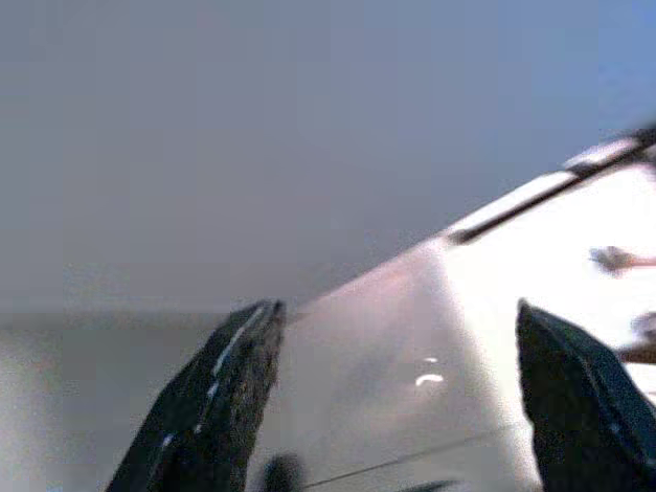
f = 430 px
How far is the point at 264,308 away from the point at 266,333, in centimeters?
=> About 0.7 centimeters, straight-line.
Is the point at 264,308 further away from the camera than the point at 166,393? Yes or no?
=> Yes
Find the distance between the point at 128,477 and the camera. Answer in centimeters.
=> About 6.4 centimeters from the camera.
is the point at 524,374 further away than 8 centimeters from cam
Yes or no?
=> Yes
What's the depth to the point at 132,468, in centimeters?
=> About 6.5 centimeters.
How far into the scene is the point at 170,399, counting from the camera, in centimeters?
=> I'd say 7.4 centimeters.
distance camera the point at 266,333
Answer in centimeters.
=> It's roughly 10.1 centimeters from the lens.
